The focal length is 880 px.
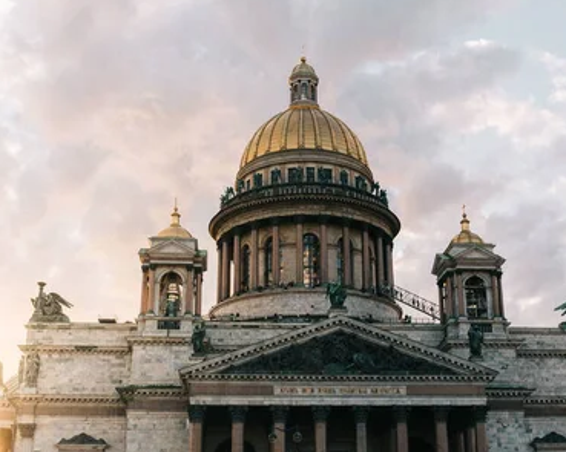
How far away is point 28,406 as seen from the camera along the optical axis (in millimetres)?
58605

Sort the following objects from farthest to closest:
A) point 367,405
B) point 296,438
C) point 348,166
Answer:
point 348,166 > point 367,405 > point 296,438

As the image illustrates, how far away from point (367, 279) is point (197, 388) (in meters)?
22.1

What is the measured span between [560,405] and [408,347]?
14.7 meters

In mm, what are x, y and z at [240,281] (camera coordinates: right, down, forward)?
(-3496, 4515, 71447)

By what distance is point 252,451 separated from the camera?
57.2 meters

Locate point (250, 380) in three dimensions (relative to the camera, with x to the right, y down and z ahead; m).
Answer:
(-1.95, 9.39, 52.73)

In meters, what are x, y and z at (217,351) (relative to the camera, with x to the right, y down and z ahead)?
(-4.41, 8.42, 58.38)

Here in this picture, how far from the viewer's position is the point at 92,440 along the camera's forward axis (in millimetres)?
57837

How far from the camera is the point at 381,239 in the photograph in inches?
2916

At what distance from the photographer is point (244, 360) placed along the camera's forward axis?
52.9 m

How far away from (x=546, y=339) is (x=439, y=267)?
31.0 feet

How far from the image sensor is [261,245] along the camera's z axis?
71181mm

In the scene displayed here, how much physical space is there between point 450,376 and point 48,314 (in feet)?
93.5

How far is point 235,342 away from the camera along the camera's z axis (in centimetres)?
6071

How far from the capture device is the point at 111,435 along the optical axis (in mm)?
58530

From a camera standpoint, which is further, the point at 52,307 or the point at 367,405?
the point at 52,307

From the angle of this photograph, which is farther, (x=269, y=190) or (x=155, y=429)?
(x=269, y=190)

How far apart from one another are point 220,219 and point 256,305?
1003 centimetres

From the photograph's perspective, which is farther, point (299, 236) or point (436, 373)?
point (299, 236)

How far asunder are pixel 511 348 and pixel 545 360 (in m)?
3.55

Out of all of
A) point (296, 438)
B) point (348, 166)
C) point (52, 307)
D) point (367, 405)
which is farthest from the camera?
point (348, 166)

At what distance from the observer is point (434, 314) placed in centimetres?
7139
